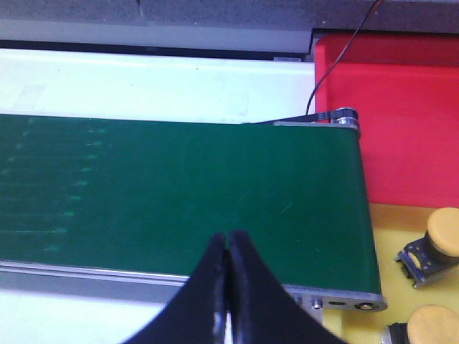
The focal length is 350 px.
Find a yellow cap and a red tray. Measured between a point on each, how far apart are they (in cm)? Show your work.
Yellow cap: at (443, 220), depth ≈ 25.7 cm
Red tray: at (399, 79), depth ≈ 45.8 cm
Difference across the image ≈ 16.3 cm
Depth difference = 45.8 - 25.7 = 20.1 cm
Total distance = sqrt(difference across the image^2 + depth difference^2) = sqrt(16.3^2 + 20.1^2) = 25.9 cm
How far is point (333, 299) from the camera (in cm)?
24.2
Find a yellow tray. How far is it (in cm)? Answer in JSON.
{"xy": [399, 225], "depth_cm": 33.2}
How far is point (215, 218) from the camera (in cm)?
27.7
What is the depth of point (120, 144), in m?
0.324
